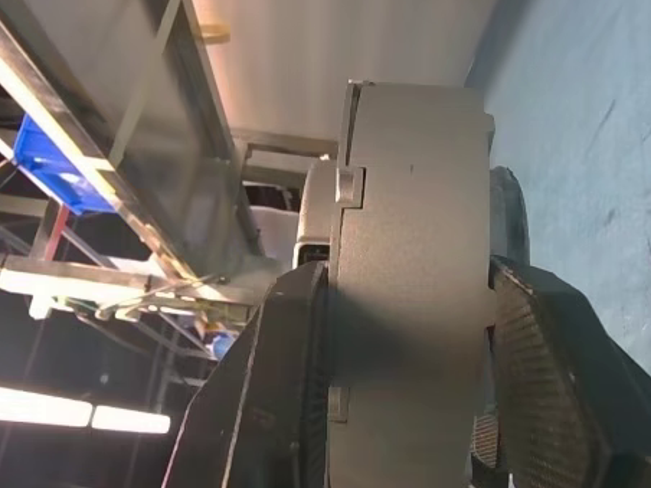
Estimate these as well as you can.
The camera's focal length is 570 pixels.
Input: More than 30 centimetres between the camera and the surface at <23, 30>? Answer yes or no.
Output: yes
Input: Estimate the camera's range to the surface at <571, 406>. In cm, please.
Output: Somewhere near 6.3 centimetres.
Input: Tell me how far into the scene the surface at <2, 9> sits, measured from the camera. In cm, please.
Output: 36.9 centimetres.
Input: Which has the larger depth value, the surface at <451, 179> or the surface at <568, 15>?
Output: Farther: the surface at <568, 15>
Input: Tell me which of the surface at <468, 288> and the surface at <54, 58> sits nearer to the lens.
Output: The surface at <468, 288>, by the look of it.
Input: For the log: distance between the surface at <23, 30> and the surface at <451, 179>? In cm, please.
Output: approx 41.1 centimetres
